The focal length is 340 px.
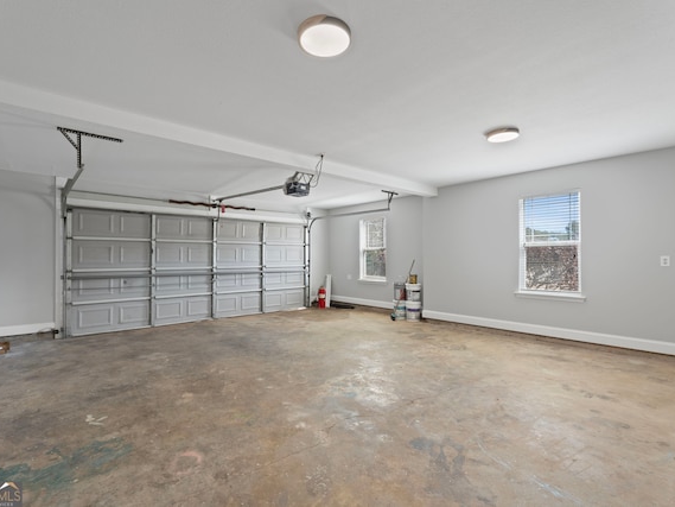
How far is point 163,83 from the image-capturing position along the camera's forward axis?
8.52 ft

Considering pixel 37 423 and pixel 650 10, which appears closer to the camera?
pixel 650 10

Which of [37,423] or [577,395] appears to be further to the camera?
[577,395]

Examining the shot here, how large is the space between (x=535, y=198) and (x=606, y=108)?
7.71ft

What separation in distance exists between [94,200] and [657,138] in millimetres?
7927

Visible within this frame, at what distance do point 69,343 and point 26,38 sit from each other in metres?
4.42

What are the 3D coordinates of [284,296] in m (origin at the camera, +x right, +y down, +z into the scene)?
(-1.32, 1.04, 8.26)

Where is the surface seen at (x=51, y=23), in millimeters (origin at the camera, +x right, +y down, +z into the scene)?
(-1639, -1319, 1887)

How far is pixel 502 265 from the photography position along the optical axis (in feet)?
18.6

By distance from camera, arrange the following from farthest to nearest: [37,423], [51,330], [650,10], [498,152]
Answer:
[51,330] > [498,152] > [37,423] > [650,10]

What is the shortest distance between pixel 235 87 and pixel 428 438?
3000 millimetres

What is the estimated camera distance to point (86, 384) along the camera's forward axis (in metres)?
3.33

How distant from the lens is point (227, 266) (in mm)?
7262

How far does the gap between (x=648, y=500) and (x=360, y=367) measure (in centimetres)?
247

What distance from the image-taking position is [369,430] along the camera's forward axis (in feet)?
8.13

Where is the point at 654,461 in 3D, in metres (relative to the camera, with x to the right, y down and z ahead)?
(1.95, 1.28, 2.16)

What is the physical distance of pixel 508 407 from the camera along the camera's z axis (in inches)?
114

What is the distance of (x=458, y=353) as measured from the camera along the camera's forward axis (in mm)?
4463

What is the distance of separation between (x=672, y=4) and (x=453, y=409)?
291 cm

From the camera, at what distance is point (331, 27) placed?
76.1 inches

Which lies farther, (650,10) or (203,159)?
(203,159)

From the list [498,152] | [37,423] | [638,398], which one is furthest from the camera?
[498,152]

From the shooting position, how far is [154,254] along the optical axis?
20.6 ft
